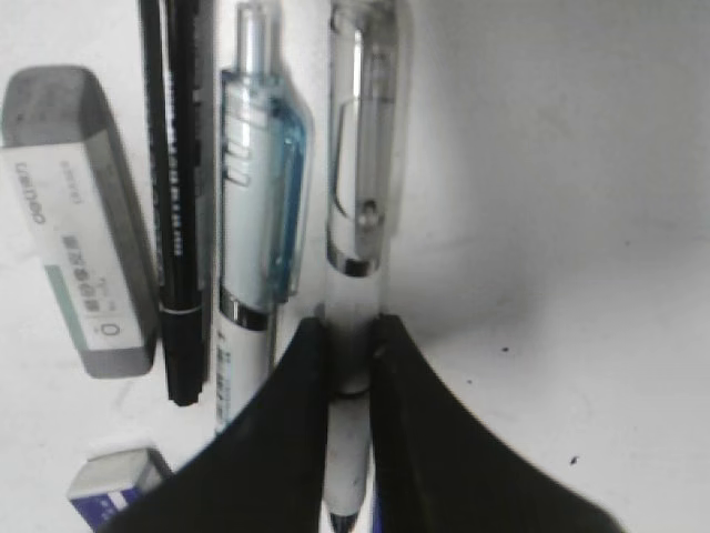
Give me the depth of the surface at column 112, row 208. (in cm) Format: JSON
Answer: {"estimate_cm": 10.3}
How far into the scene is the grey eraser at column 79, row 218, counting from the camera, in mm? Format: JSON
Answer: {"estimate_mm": 100}
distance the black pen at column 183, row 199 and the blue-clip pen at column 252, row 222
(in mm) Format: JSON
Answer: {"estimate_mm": 13}
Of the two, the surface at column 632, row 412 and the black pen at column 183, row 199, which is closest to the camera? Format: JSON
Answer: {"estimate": "black pen at column 183, row 199"}
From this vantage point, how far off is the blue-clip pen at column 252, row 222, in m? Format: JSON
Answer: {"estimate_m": 0.103}
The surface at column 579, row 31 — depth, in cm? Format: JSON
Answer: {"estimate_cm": 9.3}
